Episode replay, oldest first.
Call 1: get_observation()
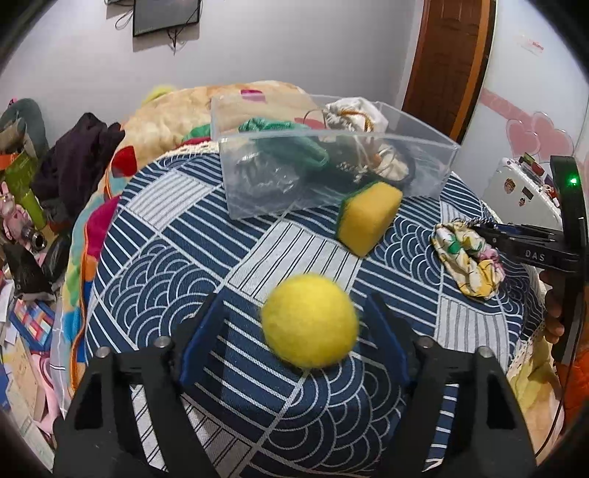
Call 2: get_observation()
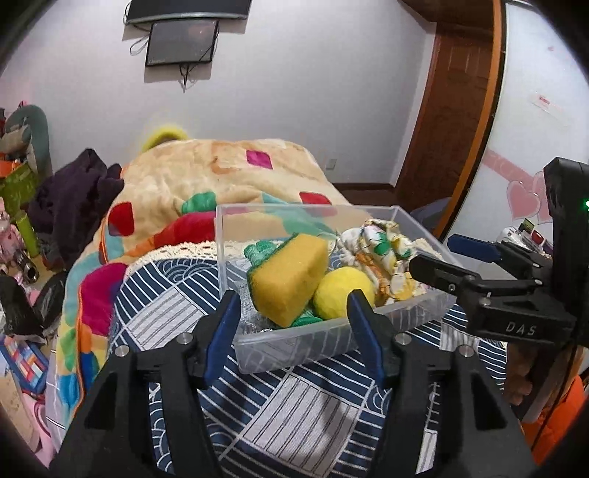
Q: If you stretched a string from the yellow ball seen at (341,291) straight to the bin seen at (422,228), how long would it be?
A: 18.2 cm.
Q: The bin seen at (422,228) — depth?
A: 27.0 cm.
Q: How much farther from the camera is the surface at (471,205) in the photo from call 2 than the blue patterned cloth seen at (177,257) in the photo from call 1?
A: 86.2 cm.
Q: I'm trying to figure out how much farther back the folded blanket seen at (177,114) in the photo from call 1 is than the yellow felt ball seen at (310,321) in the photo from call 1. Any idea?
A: 43.5 cm.
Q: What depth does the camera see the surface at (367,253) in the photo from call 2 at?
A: 19.4 cm.
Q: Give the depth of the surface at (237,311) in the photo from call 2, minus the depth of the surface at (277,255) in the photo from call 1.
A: -5.5 cm.
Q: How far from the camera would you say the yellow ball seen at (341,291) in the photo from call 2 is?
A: 16.1 cm.
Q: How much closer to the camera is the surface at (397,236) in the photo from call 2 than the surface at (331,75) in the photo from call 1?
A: 124.3 cm.
